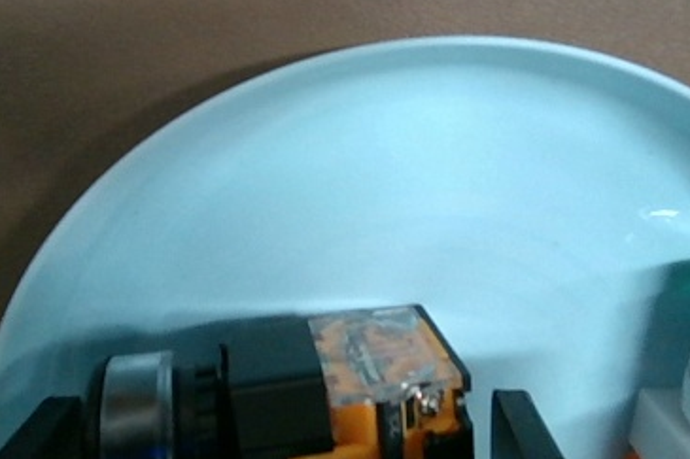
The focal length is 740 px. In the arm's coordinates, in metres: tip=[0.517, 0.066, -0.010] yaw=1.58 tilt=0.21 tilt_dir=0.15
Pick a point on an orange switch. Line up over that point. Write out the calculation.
Orange switch: pixel (310, 433)
Going straight down, the gripper lands at: (291, 413)
Offset right in the picture ≈ 0.005 m
Offset up in the picture ≈ 0.022 m (measured parallel to the ground, though from here the point appears below the landing spot)
Picture right, in the arm's axes = (cos(yaw), sin(yaw)) = (cos(1.58), sin(1.58)) = (-0.009, 1.000)
Picture up, in the arm's axes = (-sin(yaw), cos(yaw)) = (-1.000, -0.009)
Move = offset right × picture right + offset up × picture up = 0.005 × (-0.009, 1.000) + 0.022 × (-1.000, -0.009) = (-0.022, 0.005) m
New position = tip + move = (0.517, 0.066) + (-0.022, 0.005) = (0.495, 0.071) m
Distance to move = √((-0.022)² + 0.005²) = 0.023 m
Lined up before moving (within 0.02 m)? 0.023 ≥ 0.02, so no
